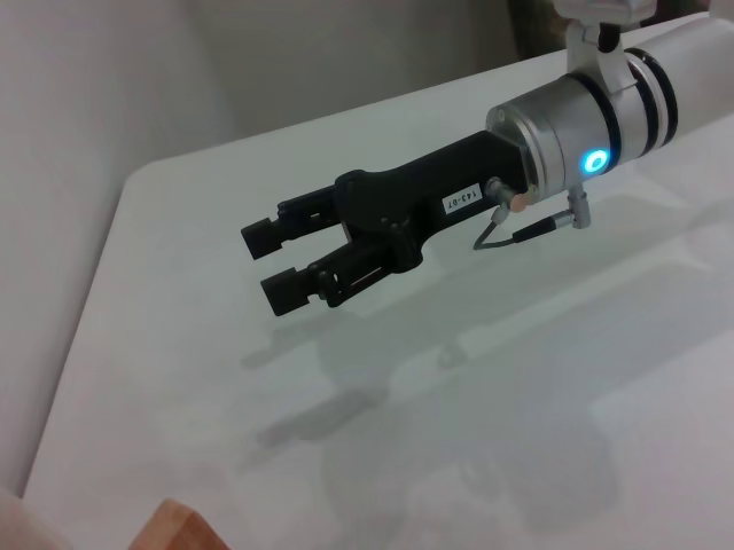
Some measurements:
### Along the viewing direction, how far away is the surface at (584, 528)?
31.1 centimetres.

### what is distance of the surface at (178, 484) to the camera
38.1 centimetres.

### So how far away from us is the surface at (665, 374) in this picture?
35.4 centimetres.

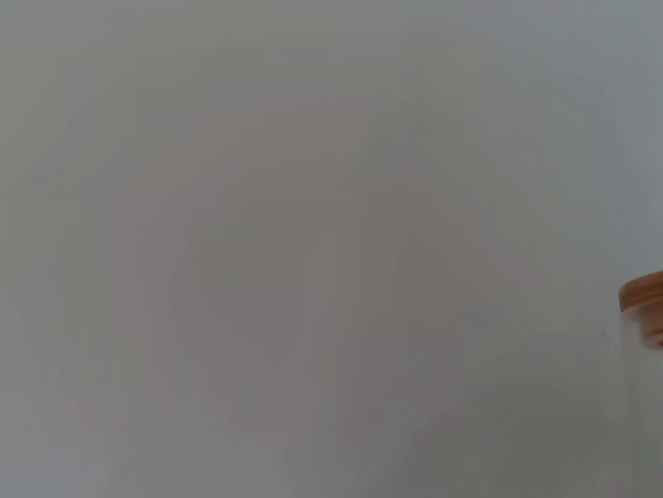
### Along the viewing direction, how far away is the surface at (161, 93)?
35.4 centimetres.

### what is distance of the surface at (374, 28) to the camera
40.3 centimetres.

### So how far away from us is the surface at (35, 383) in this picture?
32.6 centimetres.

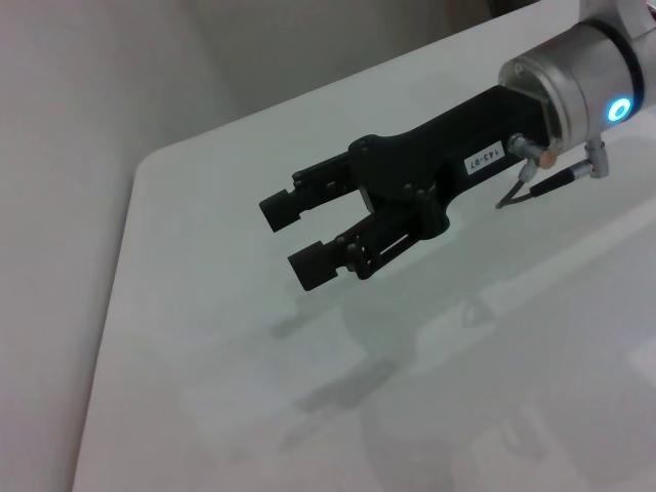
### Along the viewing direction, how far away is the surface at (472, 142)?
29.6 centimetres.

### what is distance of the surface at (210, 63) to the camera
84.8 centimetres.

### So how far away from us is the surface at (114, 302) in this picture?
47.1 centimetres.

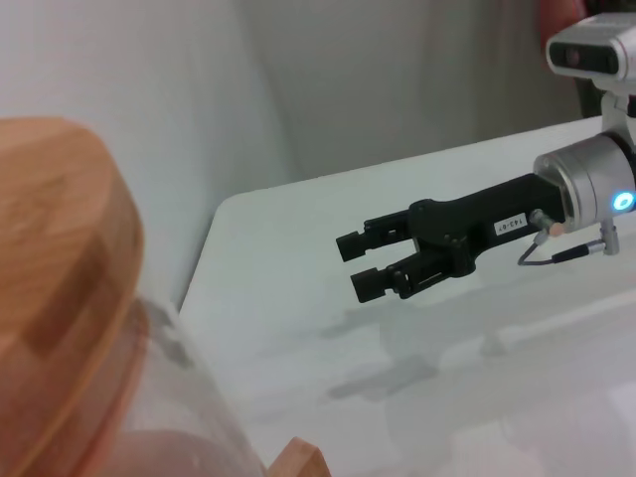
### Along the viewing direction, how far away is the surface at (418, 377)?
41.7 centimetres.

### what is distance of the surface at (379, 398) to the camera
41.1 centimetres.

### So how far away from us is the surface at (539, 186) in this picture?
37.1 centimetres.

